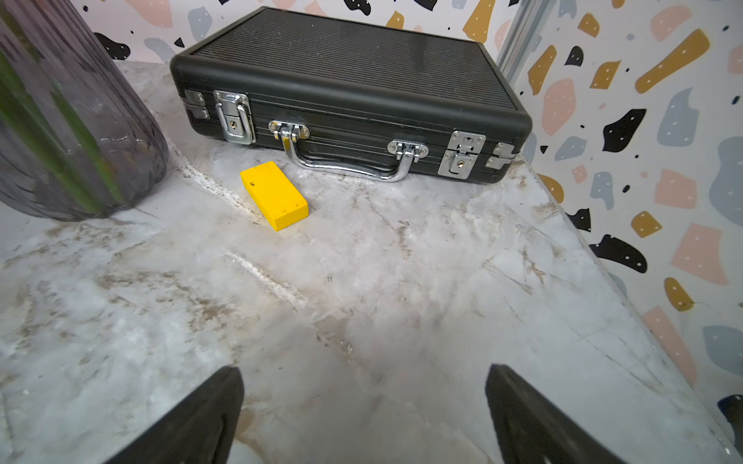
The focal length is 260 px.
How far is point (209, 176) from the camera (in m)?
0.226
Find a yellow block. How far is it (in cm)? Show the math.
Position in the image: (274, 195)
Edge pixels: (257, 206), (291, 182)
Span in pixels = √((291 - 257)² + (206 - 182)²) = 42 px
Physical span ≈ 3.1 cm
Depth = focal length · physical span / span in pixels = 260 · 3.1 / 42 = 19.2 cm
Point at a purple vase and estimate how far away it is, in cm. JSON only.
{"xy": [72, 120], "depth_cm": 14.5}
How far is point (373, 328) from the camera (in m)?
0.167
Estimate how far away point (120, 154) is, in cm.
17.2
